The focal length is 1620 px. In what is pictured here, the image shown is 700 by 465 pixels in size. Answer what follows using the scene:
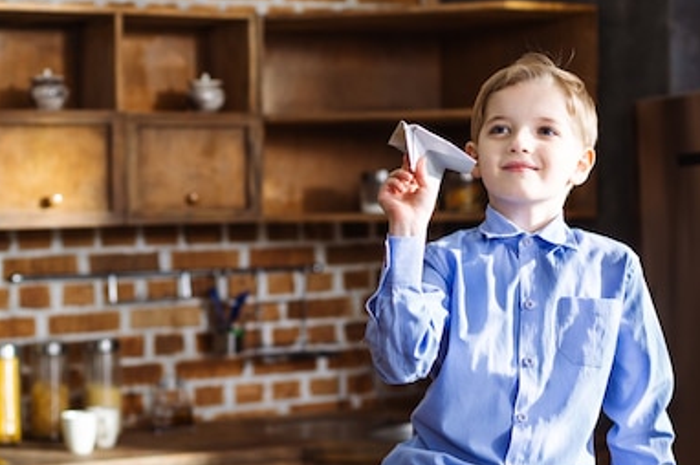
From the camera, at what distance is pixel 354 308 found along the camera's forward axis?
5170 millimetres

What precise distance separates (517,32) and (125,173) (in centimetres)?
132

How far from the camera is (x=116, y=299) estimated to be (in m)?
4.78

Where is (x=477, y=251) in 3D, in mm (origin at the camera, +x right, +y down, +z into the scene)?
(202, 31, 2585)

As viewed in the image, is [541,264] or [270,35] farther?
[270,35]

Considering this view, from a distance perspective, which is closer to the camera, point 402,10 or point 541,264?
point 541,264

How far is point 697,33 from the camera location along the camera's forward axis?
4.59 m

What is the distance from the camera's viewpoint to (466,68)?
16.8ft

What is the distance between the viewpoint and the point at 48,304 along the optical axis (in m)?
4.67

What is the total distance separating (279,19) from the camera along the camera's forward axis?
467 centimetres

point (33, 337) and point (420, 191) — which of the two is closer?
point (420, 191)

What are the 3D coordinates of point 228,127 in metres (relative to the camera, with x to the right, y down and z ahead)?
(-0.35, -0.30, 4.59)

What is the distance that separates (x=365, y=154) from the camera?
5.09 metres

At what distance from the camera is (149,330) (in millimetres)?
4825

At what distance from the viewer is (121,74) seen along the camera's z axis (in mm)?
4467

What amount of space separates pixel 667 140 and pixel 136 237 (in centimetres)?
156

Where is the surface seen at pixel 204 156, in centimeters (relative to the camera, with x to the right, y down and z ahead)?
(-41, -21, 456)

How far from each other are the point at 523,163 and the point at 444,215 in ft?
7.27

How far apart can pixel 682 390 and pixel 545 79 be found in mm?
2000

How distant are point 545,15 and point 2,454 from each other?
2003 millimetres

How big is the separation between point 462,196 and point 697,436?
3.44 ft
